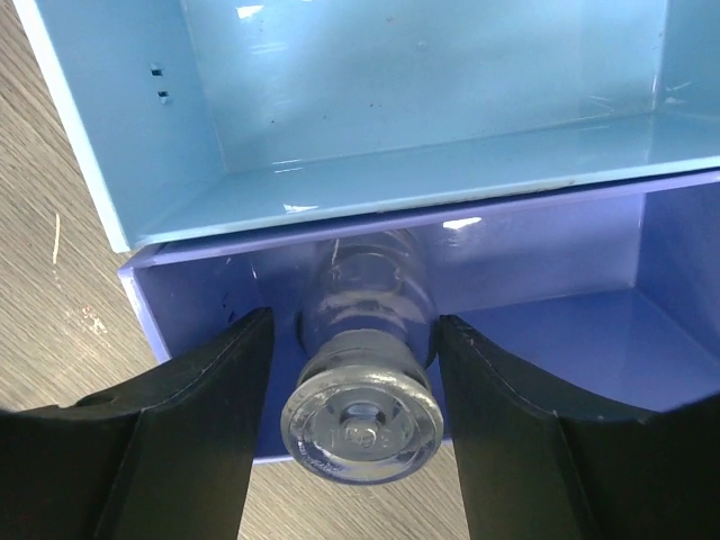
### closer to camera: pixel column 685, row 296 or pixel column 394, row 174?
pixel column 394, row 174

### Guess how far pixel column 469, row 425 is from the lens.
around 10.4 centimetres

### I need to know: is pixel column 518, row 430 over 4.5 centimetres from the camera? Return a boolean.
true

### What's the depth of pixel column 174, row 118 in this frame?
around 12.9 centimetres

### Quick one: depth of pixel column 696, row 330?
around 14.9 centimetres

